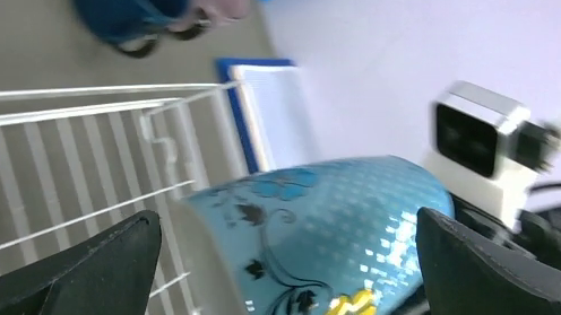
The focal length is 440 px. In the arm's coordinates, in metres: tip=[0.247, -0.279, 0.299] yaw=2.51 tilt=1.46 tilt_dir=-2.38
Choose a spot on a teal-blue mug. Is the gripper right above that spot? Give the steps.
Teal-blue mug: pixel (303, 256)
Going straight down, the gripper lands at: (279, 220)
Error right in the image ≈ 0.007 m
Error up in the image ≈ -0.011 m
Image right, in the arm's axes = (cos(yaw), sin(yaw)) = (cos(2.51), sin(2.51)) = (-0.807, 0.590)
Image up, in the arm's axes = (-sin(yaw), cos(yaw)) = (-0.590, -0.807)
Move = error right × image right + error up × image up = 0.007 × (-0.807, 0.590) + (-0.011) × (-0.590, -0.807) = (0.001, 0.013) m
Target = tip + move = (0.247, -0.279) + (0.001, 0.013) = (0.248, -0.266) m
Length of the move = √(0.001² + 0.013²) = 0.013 m
Lined up (within 0.02 m)? 0.013 < 0.02, so yes
